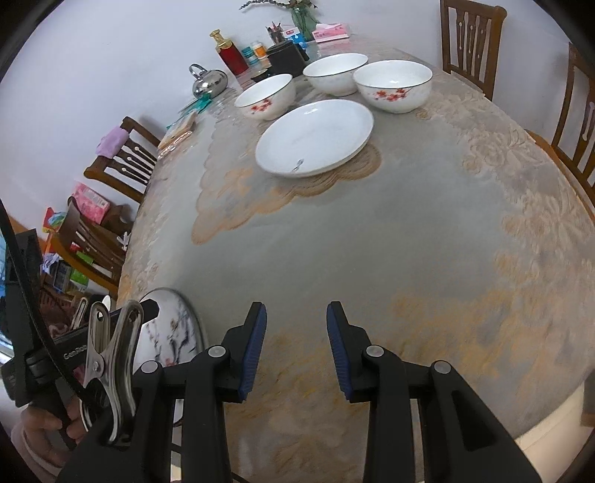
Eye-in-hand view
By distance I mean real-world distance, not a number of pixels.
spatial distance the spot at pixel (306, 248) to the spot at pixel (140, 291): 32.6 cm.
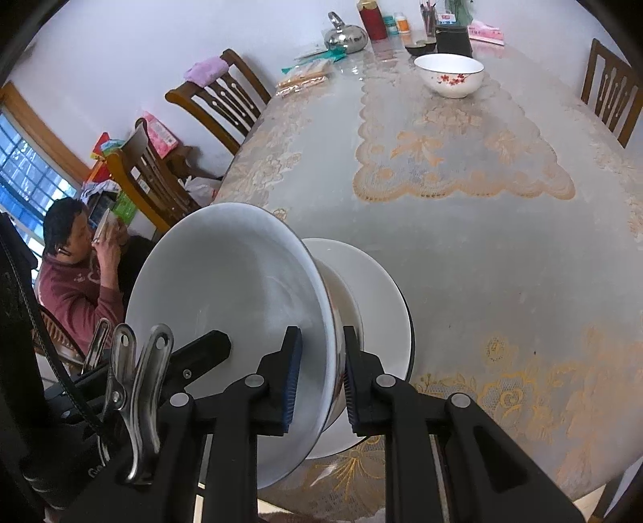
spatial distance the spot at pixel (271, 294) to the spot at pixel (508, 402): 19.8 cm.
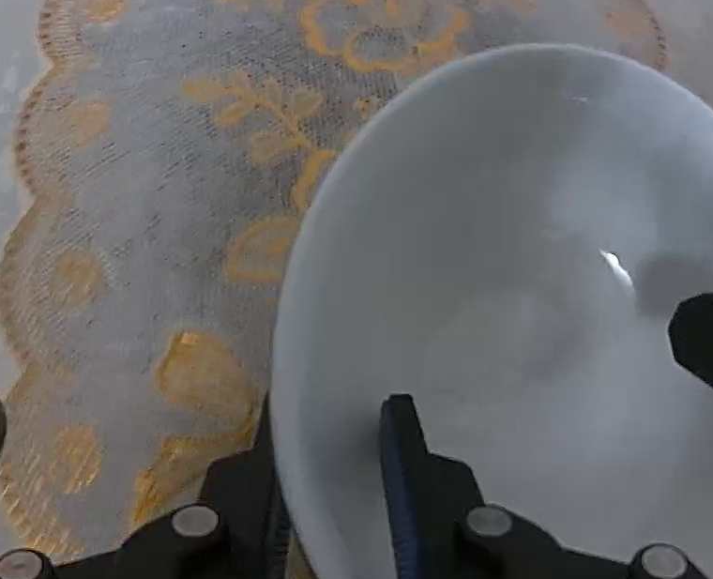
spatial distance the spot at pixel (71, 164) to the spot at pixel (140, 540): 15.8 cm.
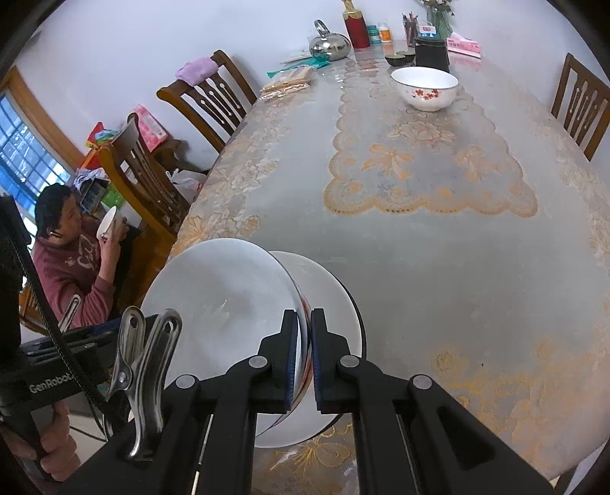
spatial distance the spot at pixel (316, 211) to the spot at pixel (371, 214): 6.9 cm.
